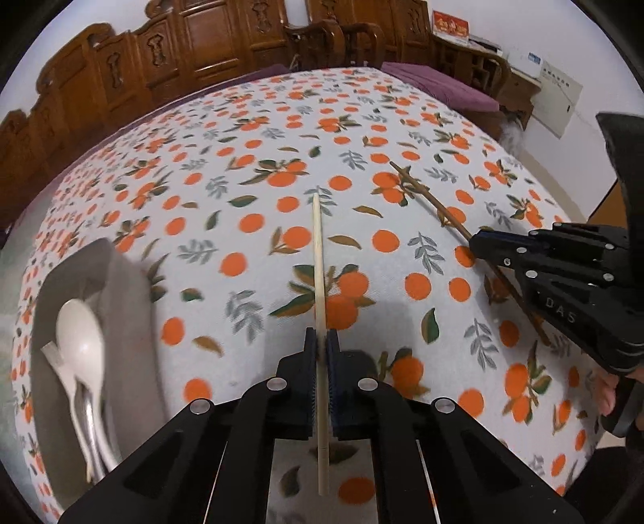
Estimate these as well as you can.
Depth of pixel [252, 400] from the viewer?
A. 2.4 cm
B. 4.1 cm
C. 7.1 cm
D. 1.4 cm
C.
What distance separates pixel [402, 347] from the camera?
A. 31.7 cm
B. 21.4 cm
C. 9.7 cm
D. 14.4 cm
D.
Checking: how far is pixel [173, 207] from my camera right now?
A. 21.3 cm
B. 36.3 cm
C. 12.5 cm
A.
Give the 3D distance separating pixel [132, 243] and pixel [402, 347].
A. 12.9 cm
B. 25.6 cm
B.
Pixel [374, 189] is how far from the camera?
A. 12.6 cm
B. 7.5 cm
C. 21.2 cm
C.
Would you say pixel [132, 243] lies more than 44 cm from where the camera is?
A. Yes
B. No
B.
